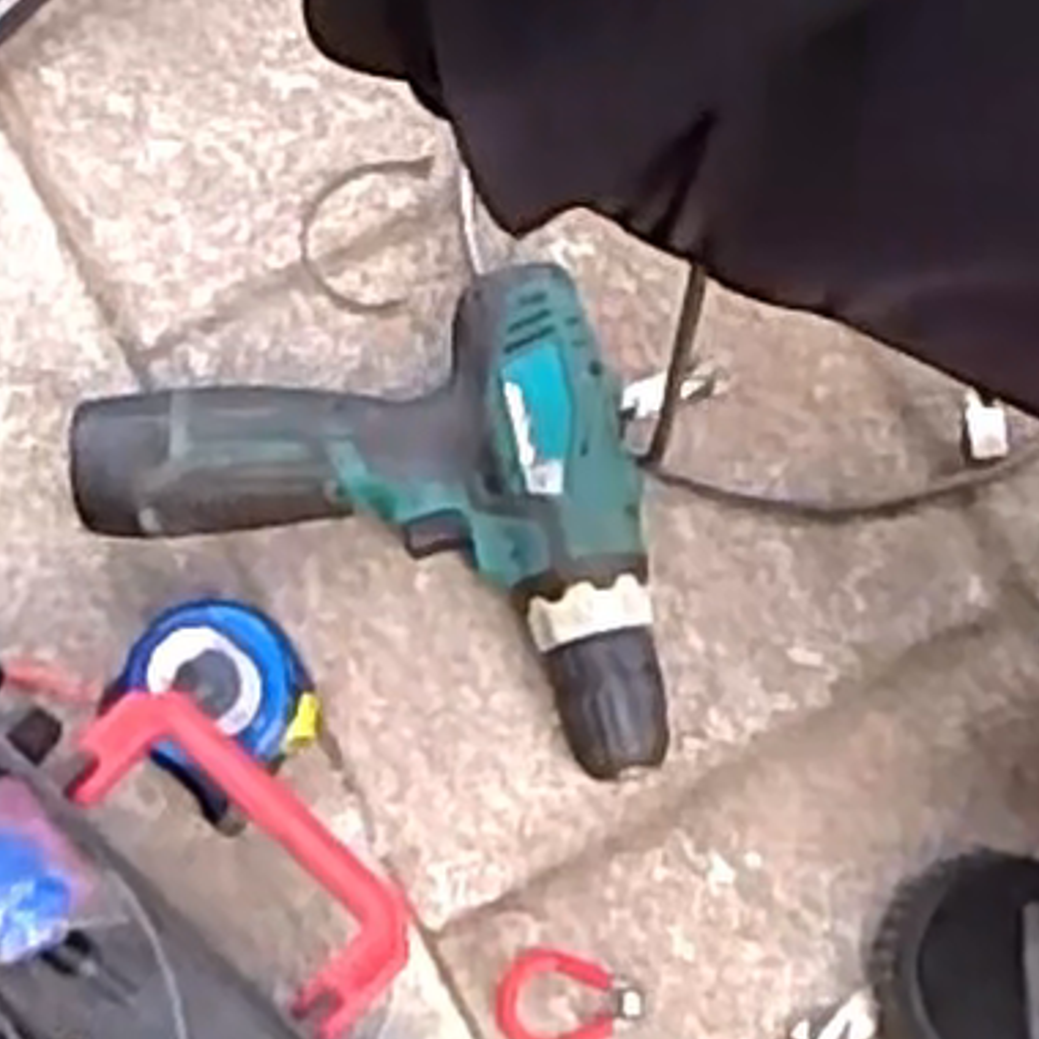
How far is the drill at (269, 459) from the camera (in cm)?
76.0
